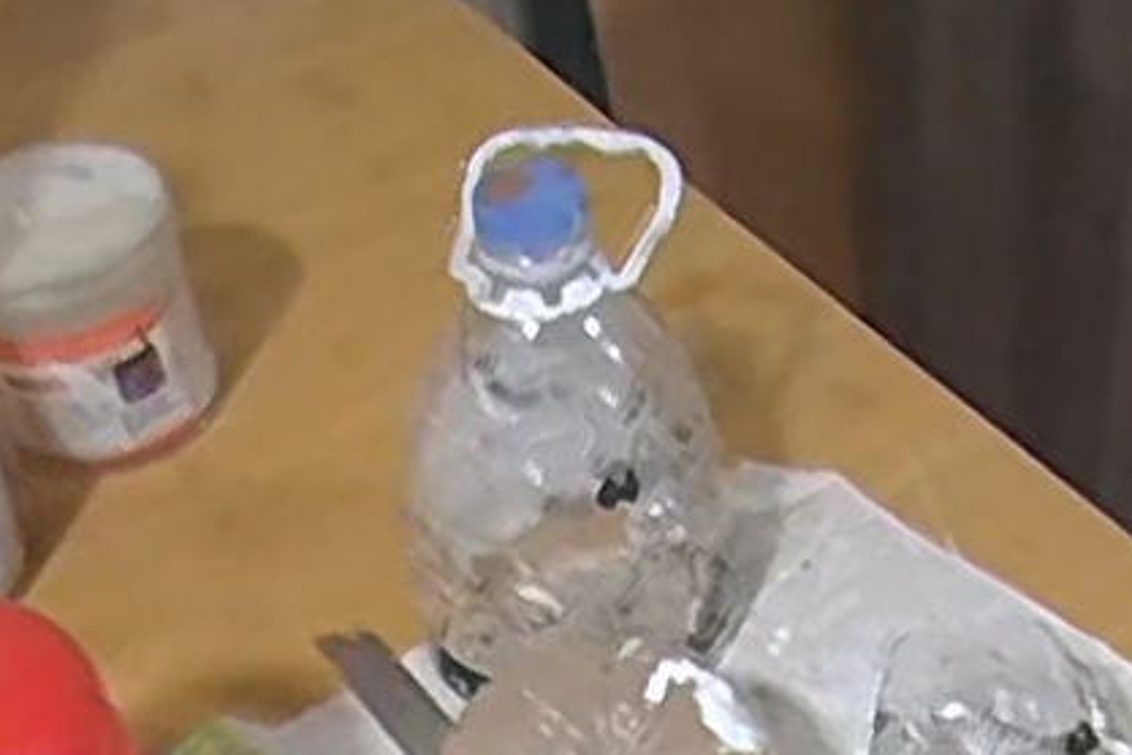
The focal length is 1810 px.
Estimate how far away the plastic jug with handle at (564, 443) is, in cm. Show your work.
Endpoints: (546, 126), (618, 627)
Actual span ≈ 15.2 cm
Span in pixels = √((618 − 546)² + (627 − 126)²) = 506 px
Depth = focal length × actual span / span in pixels = 1810 × 15.2 / 506 = 54.4 cm
